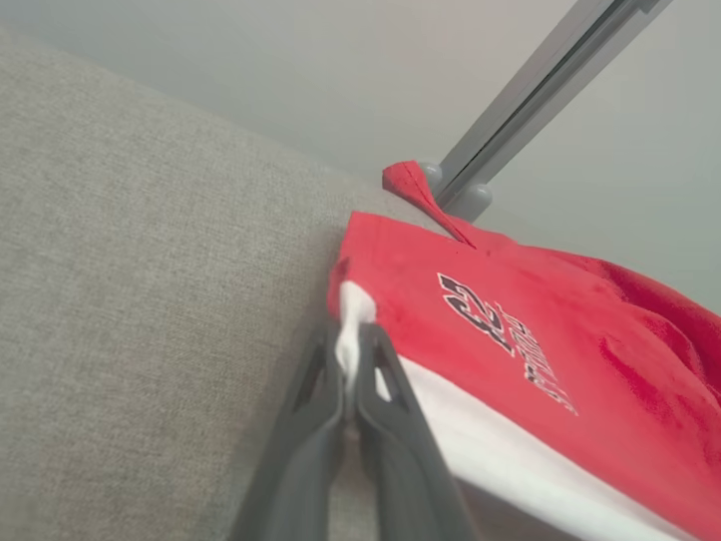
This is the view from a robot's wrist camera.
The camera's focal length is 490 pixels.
what is distance of the surface at column 49, row 502 to the camera
A rough figure will do. Spell it out.
Eleven centimetres
Is the surface at column 709, row 464 set back farther from the camera than the surface at column 99, row 502? Answer yes or no.
Yes
What's the distance to the surface at column 84, row 234 from the camera position? A rough figure will do. Spell it out.
Fifteen centimetres
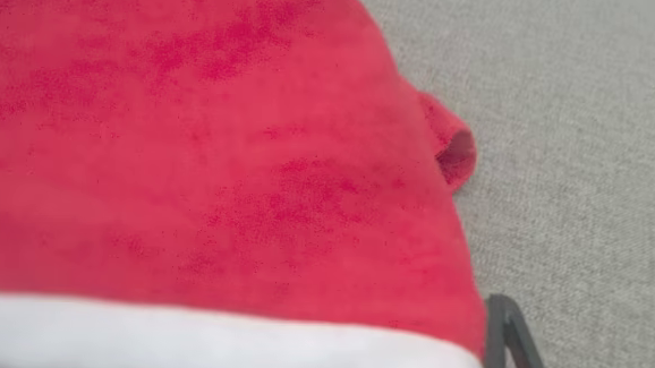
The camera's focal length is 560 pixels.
what is distance of the surface at column 592, row 197 to the camera
A rough figure will do. Spell it out.
Fourteen centimetres
Is the surface at column 636, row 138 set back farther from the camera than the surface at column 427, row 61? Answer yes or no.
No
What's the distance to the surface at column 567, row 347 from the camera position? A rough figure will do. Spell it out.
Eleven centimetres
